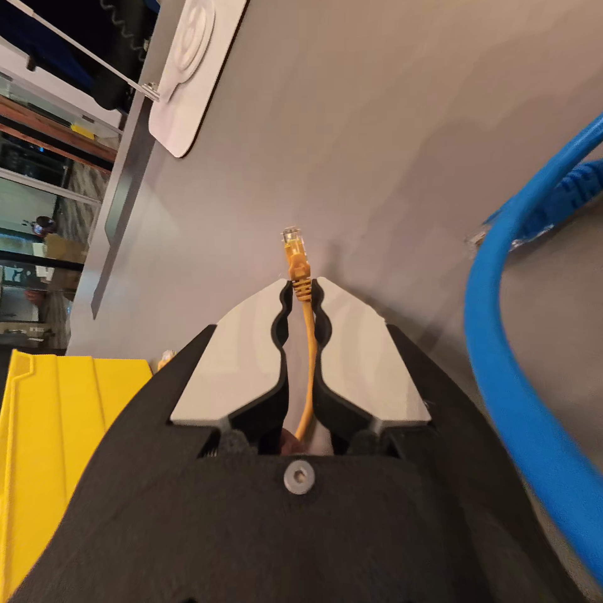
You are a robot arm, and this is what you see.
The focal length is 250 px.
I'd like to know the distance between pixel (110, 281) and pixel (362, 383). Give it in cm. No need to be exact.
48 centimetres
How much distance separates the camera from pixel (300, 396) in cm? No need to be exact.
15 centimetres
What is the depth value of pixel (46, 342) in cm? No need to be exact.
438 centimetres
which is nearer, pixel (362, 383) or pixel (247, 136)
pixel (362, 383)
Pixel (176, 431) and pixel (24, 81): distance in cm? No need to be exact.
412 centimetres
